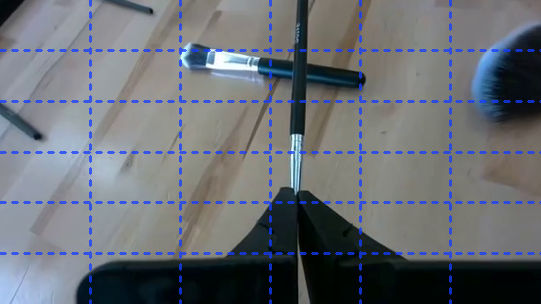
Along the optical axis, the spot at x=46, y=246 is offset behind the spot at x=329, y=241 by 11.9cm.
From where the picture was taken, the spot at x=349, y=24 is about 20.4cm away.
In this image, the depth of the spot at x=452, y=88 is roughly 16.4cm.
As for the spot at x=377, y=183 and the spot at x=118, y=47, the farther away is the spot at x=118, y=47.
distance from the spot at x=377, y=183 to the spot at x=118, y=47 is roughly 25.3cm
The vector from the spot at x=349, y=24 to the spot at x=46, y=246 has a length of 26.1cm.
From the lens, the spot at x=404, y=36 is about 18.8cm away.
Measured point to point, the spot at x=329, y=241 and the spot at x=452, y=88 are 14.8cm apart.
